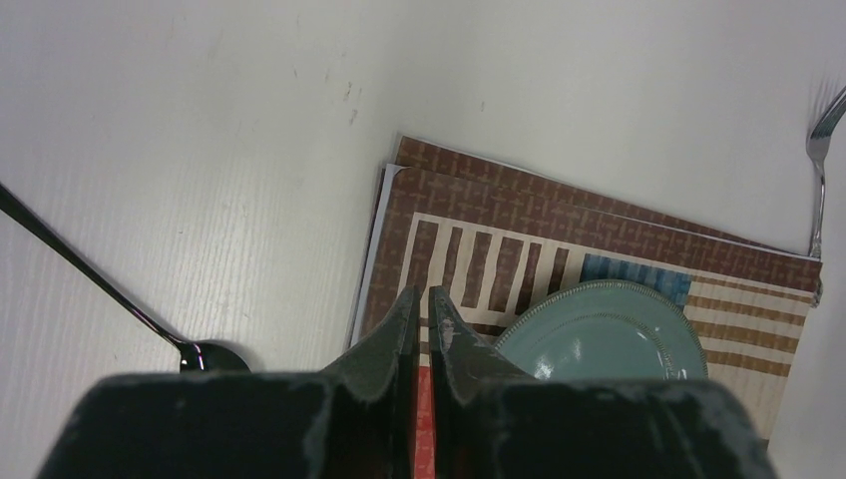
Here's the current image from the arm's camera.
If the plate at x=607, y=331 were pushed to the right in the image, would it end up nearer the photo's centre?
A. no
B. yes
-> A
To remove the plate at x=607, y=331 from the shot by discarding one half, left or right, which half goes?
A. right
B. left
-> A
